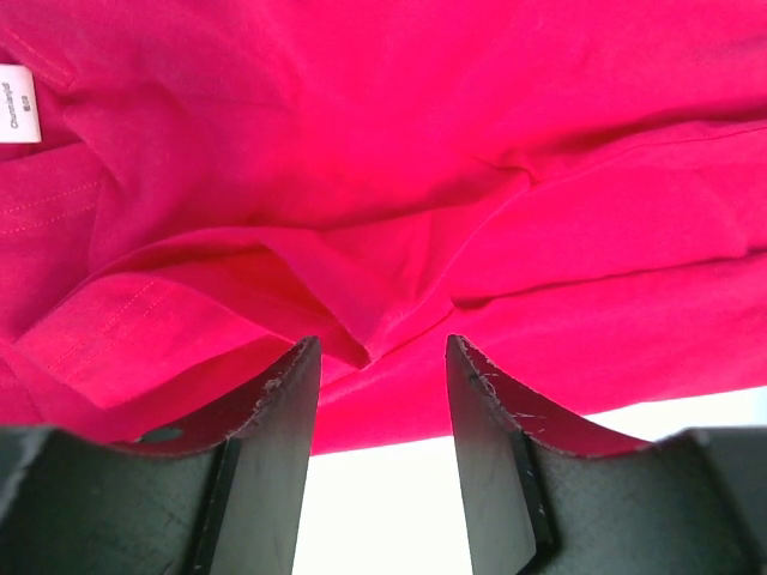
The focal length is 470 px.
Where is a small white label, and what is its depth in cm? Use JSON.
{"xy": [18, 102], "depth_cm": 15.9}
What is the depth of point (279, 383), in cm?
10.2
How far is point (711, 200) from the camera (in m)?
0.26
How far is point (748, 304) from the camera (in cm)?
29.5
